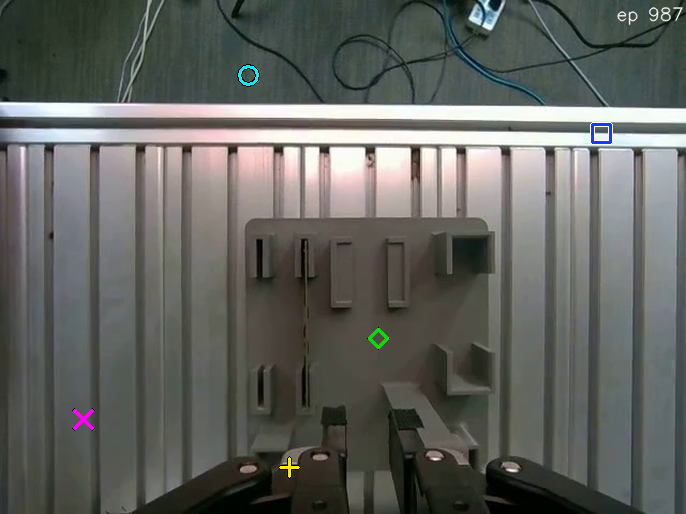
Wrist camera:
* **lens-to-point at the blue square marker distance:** 0.372 m.
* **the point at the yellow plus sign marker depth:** 0.116 m.
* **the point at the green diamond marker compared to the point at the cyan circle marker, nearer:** The point at the green diamond marker.
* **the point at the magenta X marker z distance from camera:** 0.365 m.
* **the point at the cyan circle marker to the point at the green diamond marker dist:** 1.071 m.
